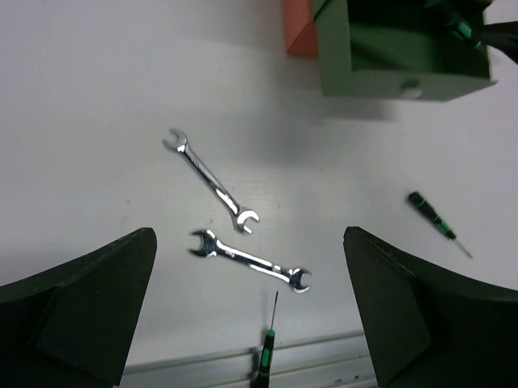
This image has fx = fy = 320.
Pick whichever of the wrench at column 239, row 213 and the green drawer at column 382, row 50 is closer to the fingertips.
wrench
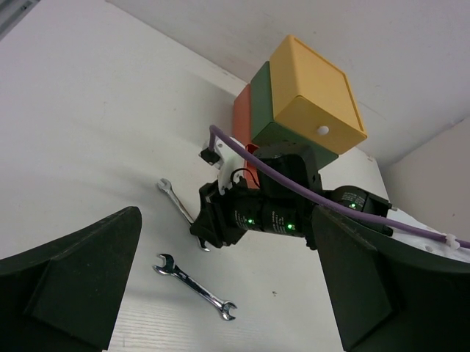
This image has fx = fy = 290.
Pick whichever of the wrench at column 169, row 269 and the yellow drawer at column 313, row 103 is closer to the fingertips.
wrench
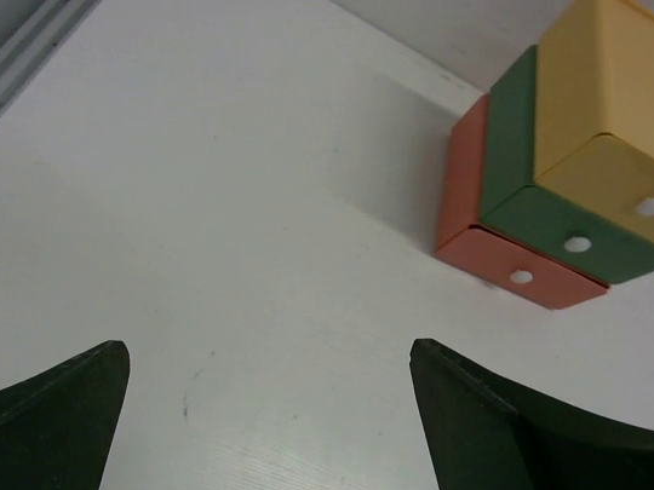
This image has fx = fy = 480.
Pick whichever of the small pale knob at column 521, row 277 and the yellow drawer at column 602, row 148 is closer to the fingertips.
yellow drawer
